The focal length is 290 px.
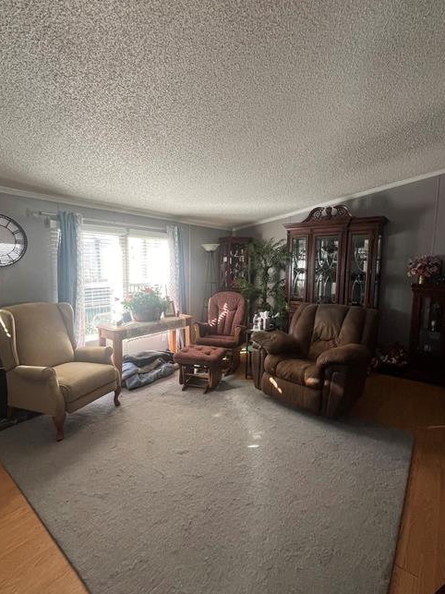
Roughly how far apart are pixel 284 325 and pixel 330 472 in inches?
108

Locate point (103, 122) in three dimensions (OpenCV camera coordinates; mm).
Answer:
(-745, -1095, 1823)

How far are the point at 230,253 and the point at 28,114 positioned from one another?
12.0 feet

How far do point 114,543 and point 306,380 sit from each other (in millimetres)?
1792

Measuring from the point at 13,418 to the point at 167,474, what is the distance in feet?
5.43

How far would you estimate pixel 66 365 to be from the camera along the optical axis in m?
2.80

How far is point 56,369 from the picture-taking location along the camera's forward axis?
268 cm

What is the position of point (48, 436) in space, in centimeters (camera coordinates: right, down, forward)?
(-142, 114, 237)

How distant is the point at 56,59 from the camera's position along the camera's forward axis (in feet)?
4.22

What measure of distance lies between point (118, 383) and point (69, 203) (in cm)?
216

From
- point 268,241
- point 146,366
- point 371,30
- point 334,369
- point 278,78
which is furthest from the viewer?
point 268,241

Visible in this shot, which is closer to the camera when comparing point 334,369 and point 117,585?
point 117,585

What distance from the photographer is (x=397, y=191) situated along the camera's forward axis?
3.86 meters

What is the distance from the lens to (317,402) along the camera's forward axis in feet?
8.34

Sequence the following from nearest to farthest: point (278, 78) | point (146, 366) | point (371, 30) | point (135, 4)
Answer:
point (135, 4)
point (371, 30)
point (278, 78)
point (146, 366)

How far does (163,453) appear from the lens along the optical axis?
2165mm

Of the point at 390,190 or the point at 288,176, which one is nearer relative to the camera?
the point at 288,176

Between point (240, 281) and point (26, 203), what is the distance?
2922 mm

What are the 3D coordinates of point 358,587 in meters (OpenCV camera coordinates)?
(0.60, 1.28, 1.26)

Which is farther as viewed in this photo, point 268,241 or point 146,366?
point 268,241

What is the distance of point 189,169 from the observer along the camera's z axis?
2692 mm

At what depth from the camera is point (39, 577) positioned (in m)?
1.32

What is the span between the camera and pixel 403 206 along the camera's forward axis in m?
3.82
